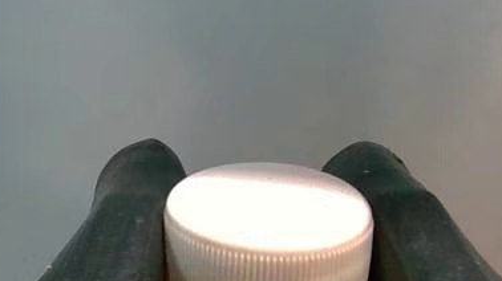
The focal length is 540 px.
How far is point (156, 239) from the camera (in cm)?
6.7
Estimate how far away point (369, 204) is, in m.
0.07
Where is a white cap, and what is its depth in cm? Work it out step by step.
Pixel: (268, 239)
Opposite edges: (167, 265), (368, 265)
Span in the image = 368 − 167 = 201 px
Actual span ≈ 2.4 cm
Depth = focal length × actual span ÷ span in the image = 540 × 2.4 ÷ 201 = 6.4 cm
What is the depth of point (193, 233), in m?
0.06
